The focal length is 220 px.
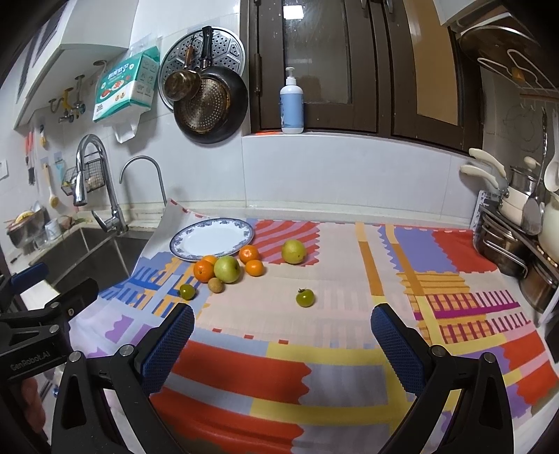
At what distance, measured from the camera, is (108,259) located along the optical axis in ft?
1.646

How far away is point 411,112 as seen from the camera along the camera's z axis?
1.483 ft

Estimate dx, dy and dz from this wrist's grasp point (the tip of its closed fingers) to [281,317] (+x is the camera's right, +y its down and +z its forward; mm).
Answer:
(-3, 81, 184)

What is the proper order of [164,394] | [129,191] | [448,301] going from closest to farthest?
[164,394] < [448,301] < [129,191]

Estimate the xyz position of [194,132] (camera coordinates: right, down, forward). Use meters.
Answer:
(-0.238, -0.291, 0.494)

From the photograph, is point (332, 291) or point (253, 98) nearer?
point (332, 291)

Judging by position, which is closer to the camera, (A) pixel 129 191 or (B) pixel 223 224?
(B) pixel 223 224

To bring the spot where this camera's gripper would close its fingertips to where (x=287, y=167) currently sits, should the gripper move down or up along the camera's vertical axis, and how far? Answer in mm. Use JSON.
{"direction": "up", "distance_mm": 227}

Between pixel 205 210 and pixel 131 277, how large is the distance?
31.4 centimetres

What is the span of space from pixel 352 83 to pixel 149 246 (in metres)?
0.715

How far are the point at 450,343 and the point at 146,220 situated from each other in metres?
0.909

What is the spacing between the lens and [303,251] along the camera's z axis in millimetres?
421

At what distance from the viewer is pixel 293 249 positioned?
1.363ft

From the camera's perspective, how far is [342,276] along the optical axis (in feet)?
1.303

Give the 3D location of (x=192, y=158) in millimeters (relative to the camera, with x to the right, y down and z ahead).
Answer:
(-269, -245, 569)

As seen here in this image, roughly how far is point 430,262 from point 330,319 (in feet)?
0.986

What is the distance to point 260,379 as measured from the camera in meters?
0.221

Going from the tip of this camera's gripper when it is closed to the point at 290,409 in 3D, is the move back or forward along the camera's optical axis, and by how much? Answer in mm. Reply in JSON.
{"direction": "forward", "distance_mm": 56}

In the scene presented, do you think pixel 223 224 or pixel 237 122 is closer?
pixel 237 122

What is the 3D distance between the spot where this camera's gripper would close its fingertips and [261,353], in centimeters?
17.3

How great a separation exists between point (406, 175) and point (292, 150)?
0.312 m

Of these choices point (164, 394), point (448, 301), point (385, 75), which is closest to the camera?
point (164, 394)

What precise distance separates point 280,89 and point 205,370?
2.144 ft

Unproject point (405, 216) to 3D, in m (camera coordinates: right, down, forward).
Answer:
(0.347, -0.067, 0.536)

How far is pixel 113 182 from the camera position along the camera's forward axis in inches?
25.89

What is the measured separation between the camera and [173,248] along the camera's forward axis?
1.570 ft

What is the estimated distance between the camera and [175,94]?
0.387 metres
